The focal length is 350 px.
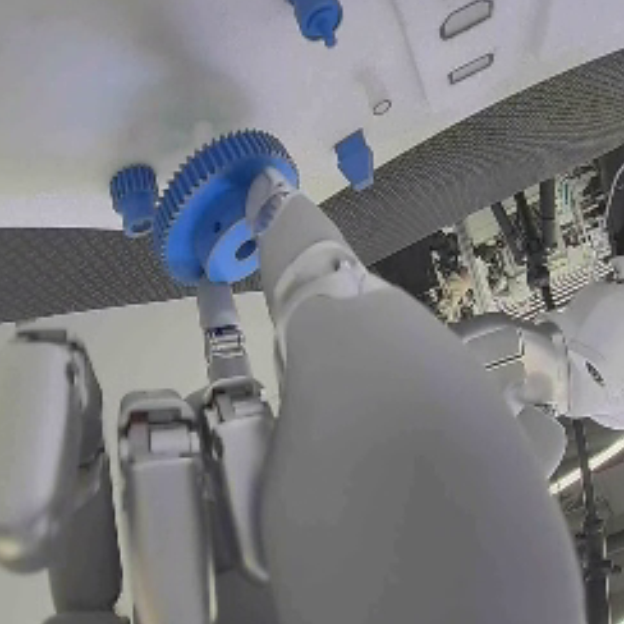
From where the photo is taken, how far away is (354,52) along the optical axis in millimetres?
132

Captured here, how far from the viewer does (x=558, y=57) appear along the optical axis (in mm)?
164

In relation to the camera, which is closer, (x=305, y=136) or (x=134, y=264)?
(x=305, y=136)

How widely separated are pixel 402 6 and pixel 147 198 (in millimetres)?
122

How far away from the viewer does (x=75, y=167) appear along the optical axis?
12.1 cm

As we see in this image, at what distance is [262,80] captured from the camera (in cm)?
13.0

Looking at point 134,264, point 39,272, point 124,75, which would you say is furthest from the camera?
point 134,264

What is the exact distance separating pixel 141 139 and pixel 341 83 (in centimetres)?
9.0

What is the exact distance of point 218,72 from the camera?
4.57 inches

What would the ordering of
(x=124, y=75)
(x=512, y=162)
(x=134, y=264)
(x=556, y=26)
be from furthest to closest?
(x=512, y=162), (x=134, y=264), (x=556, y=26), (x=124, y=75)

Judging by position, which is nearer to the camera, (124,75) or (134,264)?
(124,75)

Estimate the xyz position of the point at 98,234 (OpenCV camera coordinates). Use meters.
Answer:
(-0.130, -0.040, 0.188)

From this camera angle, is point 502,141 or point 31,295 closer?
point 31,295

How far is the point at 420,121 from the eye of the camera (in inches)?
8.22

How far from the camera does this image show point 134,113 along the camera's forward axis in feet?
0.370

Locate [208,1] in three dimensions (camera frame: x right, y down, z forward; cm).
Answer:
(-3.0, -7.5, 8.7)

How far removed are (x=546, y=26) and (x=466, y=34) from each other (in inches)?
2.11

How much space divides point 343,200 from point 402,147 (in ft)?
0.268

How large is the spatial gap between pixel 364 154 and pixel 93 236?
0.547ft

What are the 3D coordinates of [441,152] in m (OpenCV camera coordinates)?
(0.110, -0.112, 0.278)

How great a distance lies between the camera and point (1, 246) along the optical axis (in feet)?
0.464

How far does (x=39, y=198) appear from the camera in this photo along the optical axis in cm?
12.5

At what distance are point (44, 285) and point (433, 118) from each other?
0.926 feet
